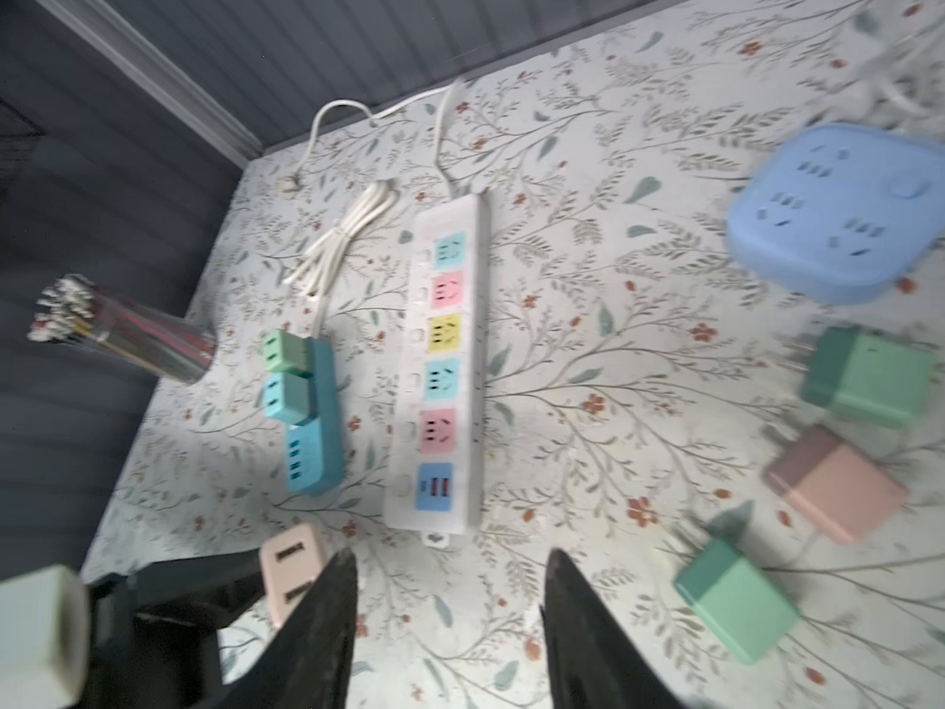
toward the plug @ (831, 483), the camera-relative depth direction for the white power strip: closer
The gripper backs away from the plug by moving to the left.
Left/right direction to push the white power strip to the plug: right.
